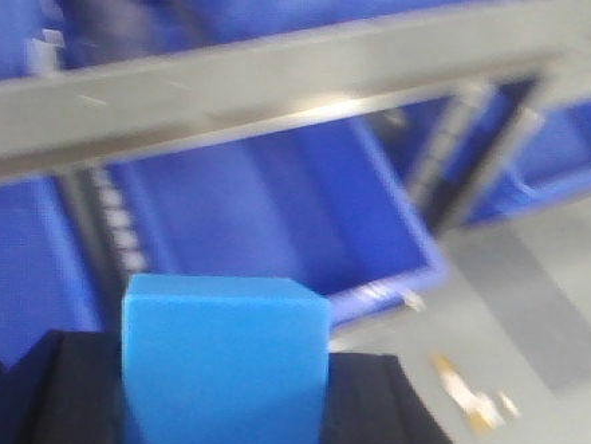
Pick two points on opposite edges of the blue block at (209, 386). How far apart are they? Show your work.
True span ≈ 3.2 cm
Edge pixels: (125, 386), (324, 386)
Span in the image = 324 - 125 = 199 px
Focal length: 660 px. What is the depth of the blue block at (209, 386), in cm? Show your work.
Distance from the camera = focal length · true span / span in the image = 660 · 3.2 / 199 = 10.6 cm
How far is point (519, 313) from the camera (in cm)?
139.6
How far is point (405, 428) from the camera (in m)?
0.092
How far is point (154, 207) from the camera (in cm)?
103.1
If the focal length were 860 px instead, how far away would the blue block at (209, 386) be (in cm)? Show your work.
Distance from the camera = focal length · true span / span in the image = 860 · 3.2 / 199 = 13.8 cm
